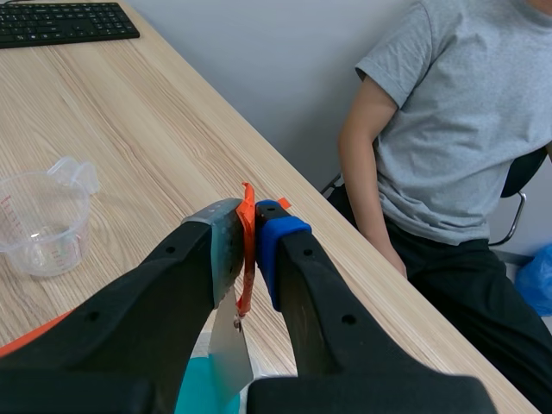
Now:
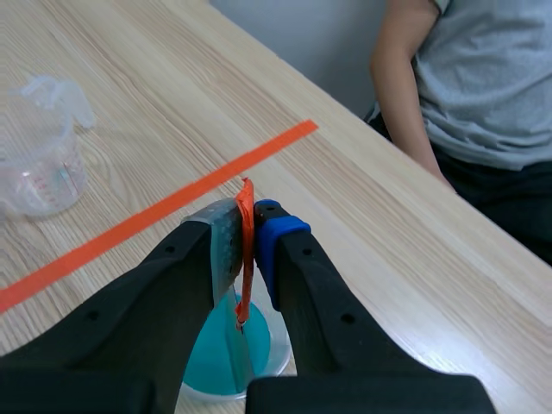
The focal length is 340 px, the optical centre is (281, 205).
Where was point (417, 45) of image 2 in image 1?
[379, 130]
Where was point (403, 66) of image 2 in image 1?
[365, 149]
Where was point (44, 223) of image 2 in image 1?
[47, 283]
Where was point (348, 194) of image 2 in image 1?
hidden
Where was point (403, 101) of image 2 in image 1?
[364, 177]
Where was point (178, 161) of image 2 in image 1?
[169, 230]
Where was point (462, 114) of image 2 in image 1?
[413, 193]
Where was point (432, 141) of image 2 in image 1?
[386, 215]
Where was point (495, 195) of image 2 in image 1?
[437, 264]
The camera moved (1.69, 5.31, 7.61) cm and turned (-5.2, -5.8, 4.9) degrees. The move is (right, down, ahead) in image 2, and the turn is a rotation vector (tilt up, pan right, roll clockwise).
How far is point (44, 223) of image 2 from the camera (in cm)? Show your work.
Same point in image 1: (47, 283)
Lens distortion: small
With the camera's turn undone = (47, 283) rotated by (5.2, 5.8, -4.9) degrees = (104, 264)
Shift in x = 104 - 44 = 60 px
Pixels from centre = 104 - 281 = -177 px
Depth = (focal length × move right - pixels from centre × move ahead) / shift = (340 × 1.69 - (-177) × 7.61) / 60 = (574.6 - (-1346.97)) / 60 = 1921.57 / 60 = 32.0 cm
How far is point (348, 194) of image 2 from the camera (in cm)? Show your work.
Same point in image 1: hidden, so can't triangulate
Estimated depth ≈ 39.8 cm
